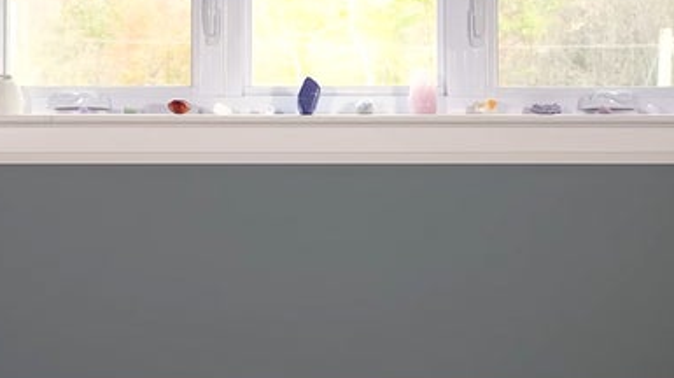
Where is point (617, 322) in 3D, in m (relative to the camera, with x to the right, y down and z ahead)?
(0.72, 0.34, 3.82)

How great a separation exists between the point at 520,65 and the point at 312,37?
56cm

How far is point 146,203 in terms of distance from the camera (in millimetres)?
3843

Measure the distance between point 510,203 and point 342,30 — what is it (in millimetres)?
653

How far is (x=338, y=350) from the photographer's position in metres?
3.82

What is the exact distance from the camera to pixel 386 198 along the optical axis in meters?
3.84

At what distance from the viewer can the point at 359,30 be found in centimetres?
400

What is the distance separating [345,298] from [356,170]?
0.33m

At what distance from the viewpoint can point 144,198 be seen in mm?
3843

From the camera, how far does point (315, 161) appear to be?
12.6ft

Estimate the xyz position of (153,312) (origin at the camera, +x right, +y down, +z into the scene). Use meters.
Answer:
(-0.47, 0.32, 3.83)

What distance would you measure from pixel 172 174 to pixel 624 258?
3.88ft

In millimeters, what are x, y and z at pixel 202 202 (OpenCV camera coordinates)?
(-348, 34, 3843)

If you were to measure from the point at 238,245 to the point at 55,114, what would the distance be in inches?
22.8

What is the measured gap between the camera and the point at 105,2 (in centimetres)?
401

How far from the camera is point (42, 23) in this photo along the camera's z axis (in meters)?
4.02

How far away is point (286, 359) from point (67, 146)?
78 centimetres

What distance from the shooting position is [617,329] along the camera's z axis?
3821mm
